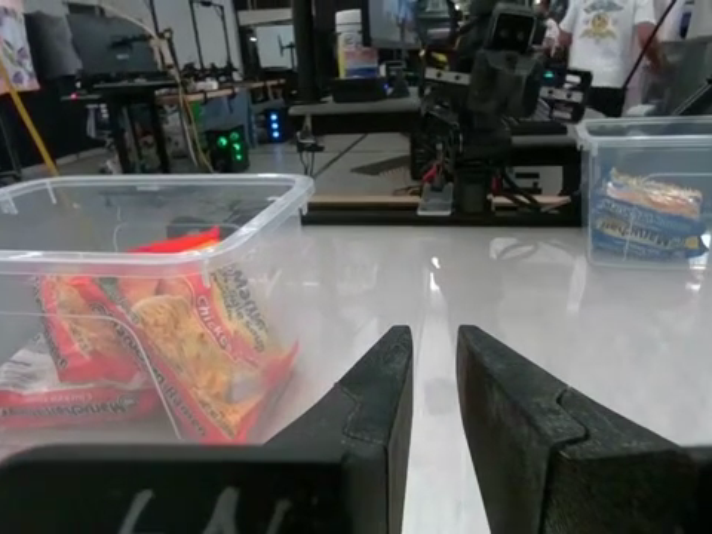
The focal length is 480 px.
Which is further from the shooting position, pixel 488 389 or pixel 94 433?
pixel 94 433

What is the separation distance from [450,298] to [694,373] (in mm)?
229

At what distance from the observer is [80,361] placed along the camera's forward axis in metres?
0.30

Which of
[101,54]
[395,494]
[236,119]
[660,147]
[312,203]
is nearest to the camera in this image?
[395,494]

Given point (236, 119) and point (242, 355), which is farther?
point (236, 119)

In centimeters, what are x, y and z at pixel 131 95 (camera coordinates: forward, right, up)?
(430.9, -193.9, 148.5)

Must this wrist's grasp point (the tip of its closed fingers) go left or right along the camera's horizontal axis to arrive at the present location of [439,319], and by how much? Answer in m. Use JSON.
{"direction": "right", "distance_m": 0.064}

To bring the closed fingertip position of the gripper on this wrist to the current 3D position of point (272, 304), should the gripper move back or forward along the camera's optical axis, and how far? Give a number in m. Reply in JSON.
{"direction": "forward", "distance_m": 0.238}

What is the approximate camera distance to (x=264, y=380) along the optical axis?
13.88 inches

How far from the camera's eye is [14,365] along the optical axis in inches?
12.28

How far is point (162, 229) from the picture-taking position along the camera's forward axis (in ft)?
1.37

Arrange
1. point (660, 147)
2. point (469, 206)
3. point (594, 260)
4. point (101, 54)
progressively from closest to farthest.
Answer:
point (660, 147)
point (594, 260)
point (469, 206)
point (101, 54)

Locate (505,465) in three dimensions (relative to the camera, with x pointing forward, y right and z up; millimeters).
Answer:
(74, 23, -31)

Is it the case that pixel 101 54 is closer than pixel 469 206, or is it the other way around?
pixel 469 206

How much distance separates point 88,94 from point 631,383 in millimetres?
4749

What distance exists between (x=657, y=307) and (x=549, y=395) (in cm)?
46.4

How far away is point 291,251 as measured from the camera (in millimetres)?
364

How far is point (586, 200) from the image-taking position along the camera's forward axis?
541 mm

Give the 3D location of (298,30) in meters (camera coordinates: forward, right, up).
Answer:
(1.104, -0.128, 0.538)

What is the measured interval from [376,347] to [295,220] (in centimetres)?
27.3

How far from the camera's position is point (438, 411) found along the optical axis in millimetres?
342

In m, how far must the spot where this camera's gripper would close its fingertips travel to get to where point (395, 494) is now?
0.04

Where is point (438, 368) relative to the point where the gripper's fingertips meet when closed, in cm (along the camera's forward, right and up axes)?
(28.2, 4.9, -6.3)

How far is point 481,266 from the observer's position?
576mm

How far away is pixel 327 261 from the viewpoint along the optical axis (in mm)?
623

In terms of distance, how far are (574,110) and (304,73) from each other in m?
0.77

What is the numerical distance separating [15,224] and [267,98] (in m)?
5.46
